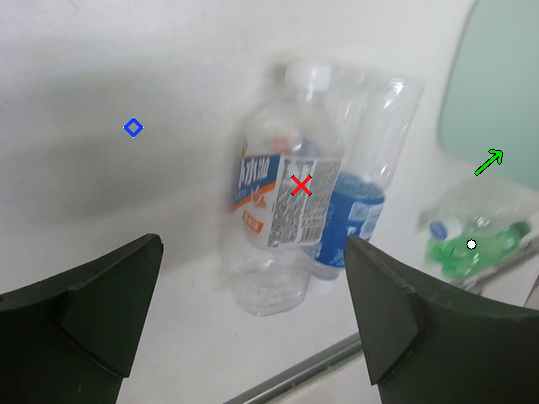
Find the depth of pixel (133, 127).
~8.7 inches
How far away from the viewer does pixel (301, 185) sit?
~8.9 inches
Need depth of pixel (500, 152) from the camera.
~11.8 inches
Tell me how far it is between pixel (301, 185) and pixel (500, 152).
~8.2 inches
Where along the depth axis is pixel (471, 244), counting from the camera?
~16.9 inches
